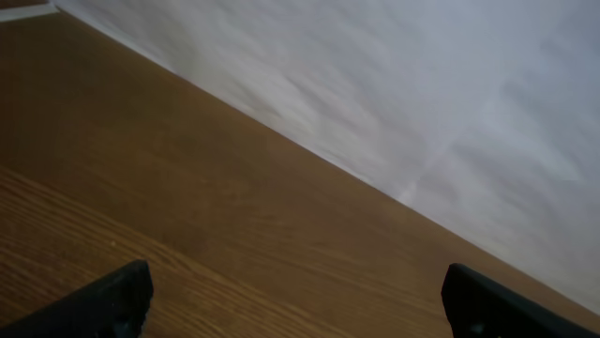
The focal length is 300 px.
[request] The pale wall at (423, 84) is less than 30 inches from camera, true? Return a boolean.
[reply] True
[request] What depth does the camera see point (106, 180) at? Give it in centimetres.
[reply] 32.9 centimetres
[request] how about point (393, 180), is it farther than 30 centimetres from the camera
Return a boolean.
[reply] True
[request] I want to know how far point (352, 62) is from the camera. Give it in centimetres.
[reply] 56.1 centimetres
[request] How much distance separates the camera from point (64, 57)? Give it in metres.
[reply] 0.470 metres
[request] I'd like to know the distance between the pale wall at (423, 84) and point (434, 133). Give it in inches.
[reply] 4.0 inches
